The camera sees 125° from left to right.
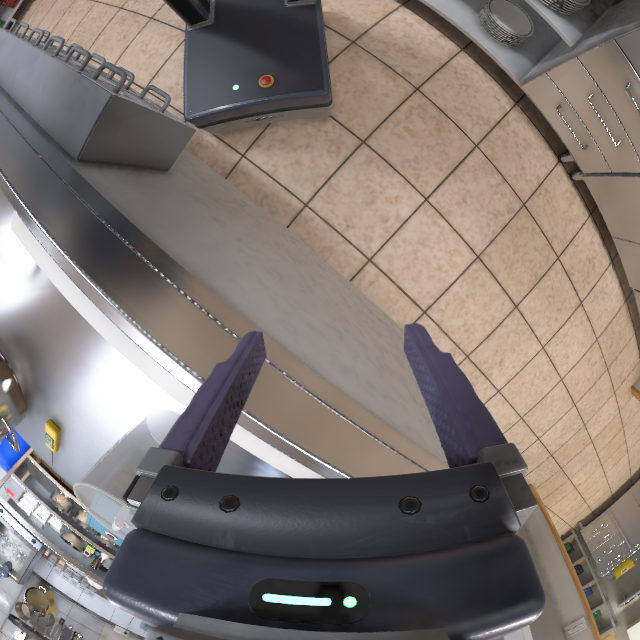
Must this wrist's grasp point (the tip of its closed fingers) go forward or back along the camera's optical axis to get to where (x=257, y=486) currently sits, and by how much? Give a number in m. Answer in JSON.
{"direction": "back", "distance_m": 0.112}

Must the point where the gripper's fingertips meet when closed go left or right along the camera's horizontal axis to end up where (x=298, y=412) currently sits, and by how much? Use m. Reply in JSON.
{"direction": "left", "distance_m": 0.027}

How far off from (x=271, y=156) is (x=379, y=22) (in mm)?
777

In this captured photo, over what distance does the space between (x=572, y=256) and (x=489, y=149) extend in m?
0.67

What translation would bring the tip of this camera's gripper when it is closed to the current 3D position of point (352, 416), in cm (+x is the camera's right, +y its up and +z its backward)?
(2.9, -9.6, -14.8)

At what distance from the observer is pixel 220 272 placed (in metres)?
0.36

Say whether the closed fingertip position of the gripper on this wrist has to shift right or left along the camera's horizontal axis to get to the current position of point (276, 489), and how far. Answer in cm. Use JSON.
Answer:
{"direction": "left", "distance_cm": 1.7}

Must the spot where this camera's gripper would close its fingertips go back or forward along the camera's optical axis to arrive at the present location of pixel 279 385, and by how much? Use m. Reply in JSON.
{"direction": "forward", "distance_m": 0.099}

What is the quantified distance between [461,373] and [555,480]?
2.78 m

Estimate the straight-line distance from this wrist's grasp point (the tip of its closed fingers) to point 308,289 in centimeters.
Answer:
42.6

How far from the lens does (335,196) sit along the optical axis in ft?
3.43

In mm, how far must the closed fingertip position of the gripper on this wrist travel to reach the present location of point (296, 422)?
110

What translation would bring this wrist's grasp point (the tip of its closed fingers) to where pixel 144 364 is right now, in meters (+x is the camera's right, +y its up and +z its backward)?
(-0.154, -0.025, -0.045)

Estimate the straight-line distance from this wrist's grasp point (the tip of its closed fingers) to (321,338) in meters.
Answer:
0.27

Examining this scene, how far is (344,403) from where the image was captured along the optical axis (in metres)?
0.33

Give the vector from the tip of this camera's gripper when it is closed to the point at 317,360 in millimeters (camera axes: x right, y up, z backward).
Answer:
(-11, -40, -207)

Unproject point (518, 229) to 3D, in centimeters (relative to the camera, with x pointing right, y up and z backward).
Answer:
(85.8, 39.1, -102.6)

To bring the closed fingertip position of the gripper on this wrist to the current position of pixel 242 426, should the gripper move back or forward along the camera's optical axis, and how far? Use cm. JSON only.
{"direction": "forward", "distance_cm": 4.8}

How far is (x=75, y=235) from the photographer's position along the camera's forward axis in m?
0.19

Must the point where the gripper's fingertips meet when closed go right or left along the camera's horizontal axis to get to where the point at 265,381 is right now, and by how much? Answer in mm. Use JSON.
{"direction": "left", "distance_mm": 57}
